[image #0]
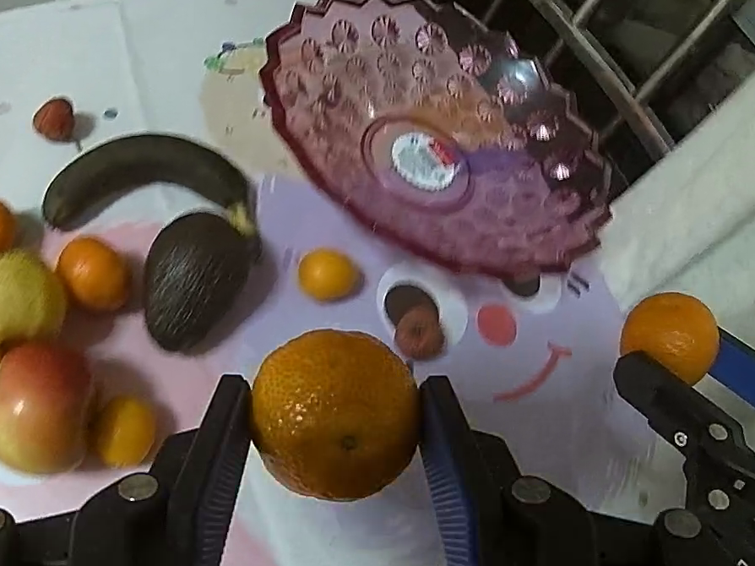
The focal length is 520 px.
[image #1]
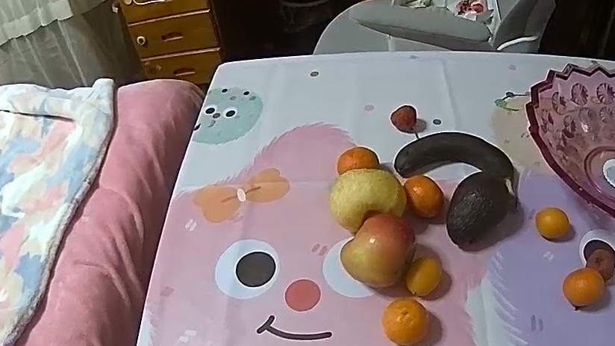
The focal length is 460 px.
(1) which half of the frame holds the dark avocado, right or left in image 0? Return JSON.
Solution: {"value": "left"}
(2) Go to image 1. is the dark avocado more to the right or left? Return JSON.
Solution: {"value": "right"}
